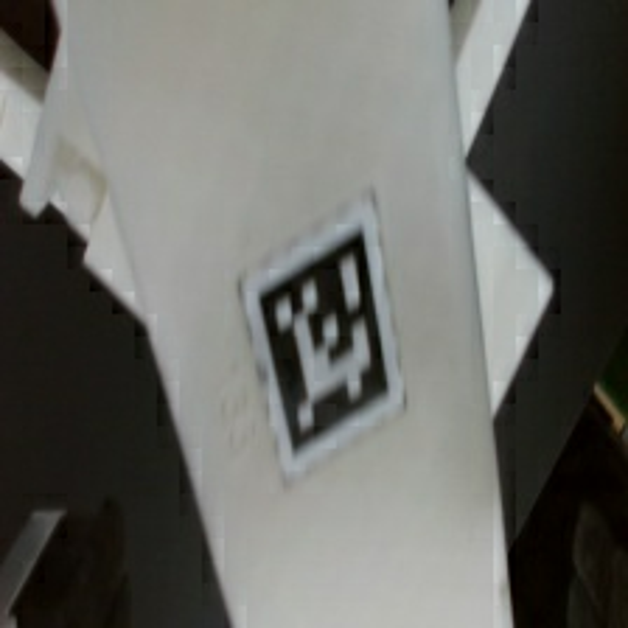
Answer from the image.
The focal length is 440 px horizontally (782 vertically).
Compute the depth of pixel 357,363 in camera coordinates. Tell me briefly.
Somewhere near 8.5cm.
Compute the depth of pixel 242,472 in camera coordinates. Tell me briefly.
Somewhere near 8.6cm.
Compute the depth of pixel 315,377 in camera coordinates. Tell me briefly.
Somewhere near 8.4cm.
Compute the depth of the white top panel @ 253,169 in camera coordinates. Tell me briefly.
Somewhere near 7.5cm.
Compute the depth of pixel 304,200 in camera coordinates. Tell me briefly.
Somewhere near 7.7cm.
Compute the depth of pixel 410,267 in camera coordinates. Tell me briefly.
Somewhere near 8.2cm.
